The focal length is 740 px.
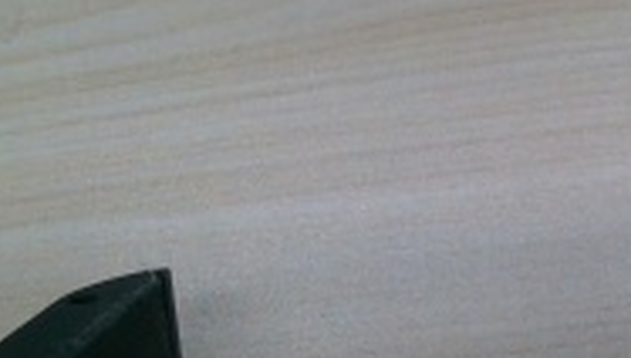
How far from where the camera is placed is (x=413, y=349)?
4.07 inches

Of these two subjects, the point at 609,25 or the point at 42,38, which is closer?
the point at 609,25

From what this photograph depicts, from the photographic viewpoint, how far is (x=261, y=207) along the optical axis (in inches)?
4.80

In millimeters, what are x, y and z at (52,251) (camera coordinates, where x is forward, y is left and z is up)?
(125, 40, -12)

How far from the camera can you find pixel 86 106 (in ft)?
0.46

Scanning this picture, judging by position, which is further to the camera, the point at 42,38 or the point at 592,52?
the point at 42,38

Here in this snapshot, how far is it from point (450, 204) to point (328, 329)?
1.08 inches

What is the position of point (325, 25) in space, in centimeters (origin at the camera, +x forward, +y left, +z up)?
(14.1, -0.3, 2.8)

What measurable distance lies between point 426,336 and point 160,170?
2.11 inches

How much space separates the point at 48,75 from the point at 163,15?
0.02 meters

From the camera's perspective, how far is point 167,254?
0.12 meters

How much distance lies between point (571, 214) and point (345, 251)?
36mm

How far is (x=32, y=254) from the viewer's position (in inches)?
4.95

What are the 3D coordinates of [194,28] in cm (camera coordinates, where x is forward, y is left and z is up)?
(14.6, 2.1, 2.7)

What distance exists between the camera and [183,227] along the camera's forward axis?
0.403 feet

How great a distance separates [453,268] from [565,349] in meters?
0.02

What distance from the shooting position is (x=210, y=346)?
0.11 metres

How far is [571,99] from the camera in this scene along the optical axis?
122mm

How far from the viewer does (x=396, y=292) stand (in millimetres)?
109

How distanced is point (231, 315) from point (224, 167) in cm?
2.7

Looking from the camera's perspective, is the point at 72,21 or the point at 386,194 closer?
the point at 386,194
